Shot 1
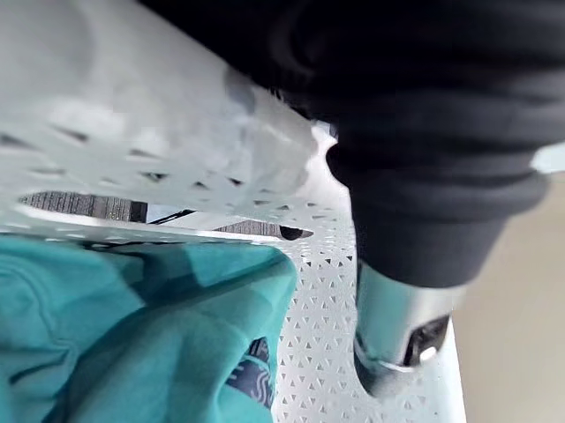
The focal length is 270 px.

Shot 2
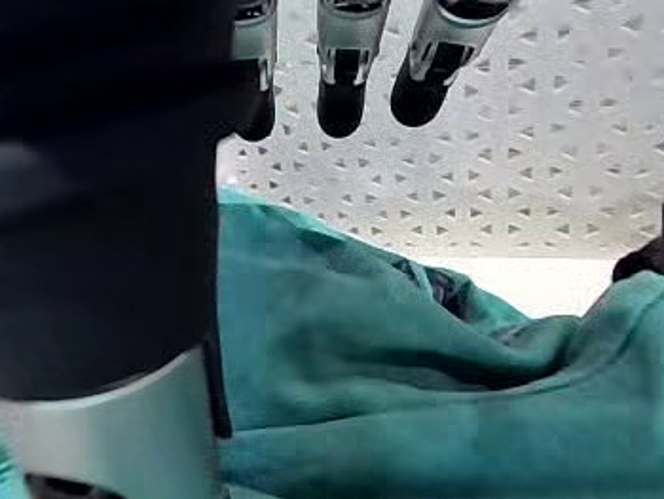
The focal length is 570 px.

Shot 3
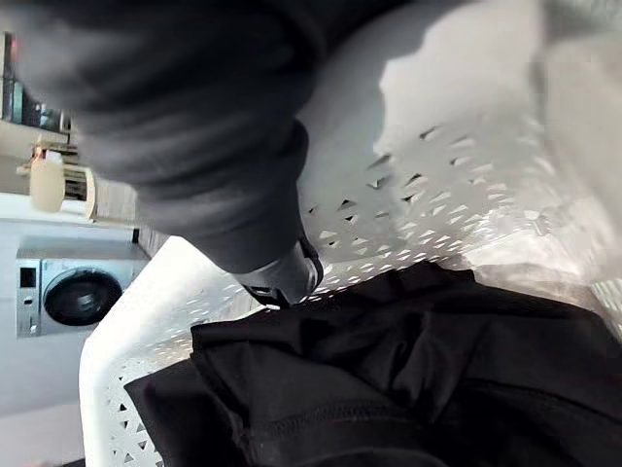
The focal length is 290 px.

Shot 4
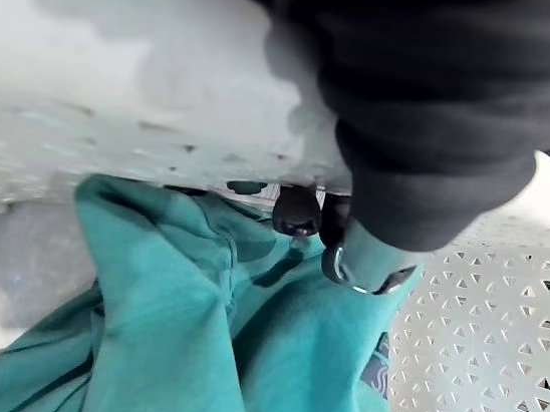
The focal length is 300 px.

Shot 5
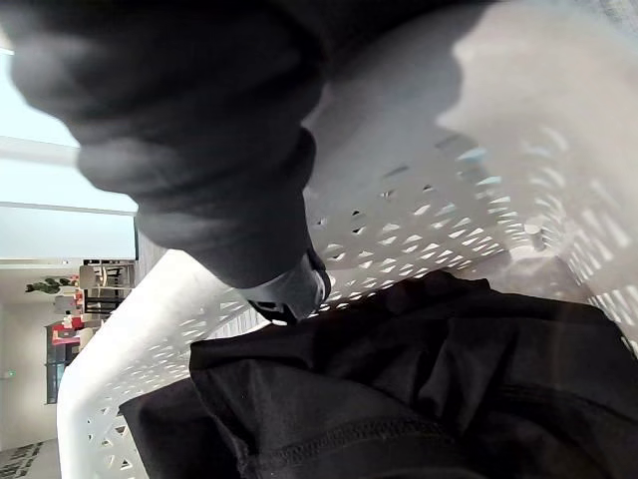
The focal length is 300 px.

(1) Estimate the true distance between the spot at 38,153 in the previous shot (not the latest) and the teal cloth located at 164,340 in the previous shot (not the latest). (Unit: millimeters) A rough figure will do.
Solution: roughly 73 millimeters
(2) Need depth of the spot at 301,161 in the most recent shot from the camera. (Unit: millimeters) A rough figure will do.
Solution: It's 62 millimeters away.
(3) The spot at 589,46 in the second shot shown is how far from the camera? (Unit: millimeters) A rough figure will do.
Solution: It's roughly 248 millimeters from the lens.
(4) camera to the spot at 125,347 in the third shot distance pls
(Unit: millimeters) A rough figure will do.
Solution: It's roughly 152 millimeters from the lens.
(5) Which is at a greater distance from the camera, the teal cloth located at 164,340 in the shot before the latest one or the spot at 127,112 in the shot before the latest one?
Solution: The teal cloth located at 164,340 in the shot before the latest one lies farther out.
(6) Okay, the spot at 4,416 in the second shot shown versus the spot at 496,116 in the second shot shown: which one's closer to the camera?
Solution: That's the spot at 4,416 in the second shot shown.
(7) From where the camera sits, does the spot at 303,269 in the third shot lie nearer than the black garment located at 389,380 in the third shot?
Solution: yes
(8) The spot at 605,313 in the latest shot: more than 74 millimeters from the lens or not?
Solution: yes
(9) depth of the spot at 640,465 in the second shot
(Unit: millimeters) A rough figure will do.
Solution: I'd say 121 millimeters.
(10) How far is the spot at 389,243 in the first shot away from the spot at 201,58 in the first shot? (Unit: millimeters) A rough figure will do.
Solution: About 58 millimeters.
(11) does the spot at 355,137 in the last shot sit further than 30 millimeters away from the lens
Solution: yes
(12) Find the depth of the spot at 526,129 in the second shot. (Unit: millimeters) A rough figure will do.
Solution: Depth: 279 millimeters.
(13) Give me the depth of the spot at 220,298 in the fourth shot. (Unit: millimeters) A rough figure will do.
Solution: Its depth is about 119 millimeters.
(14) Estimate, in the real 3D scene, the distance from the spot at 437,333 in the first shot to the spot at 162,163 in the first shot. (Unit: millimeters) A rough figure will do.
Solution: About 93 millimeters, straight-line.
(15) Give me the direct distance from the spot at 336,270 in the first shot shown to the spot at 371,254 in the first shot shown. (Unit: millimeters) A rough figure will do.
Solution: My estimate is 180 millimeters.
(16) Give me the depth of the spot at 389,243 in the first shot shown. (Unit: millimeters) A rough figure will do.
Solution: 67 millimeters or so.
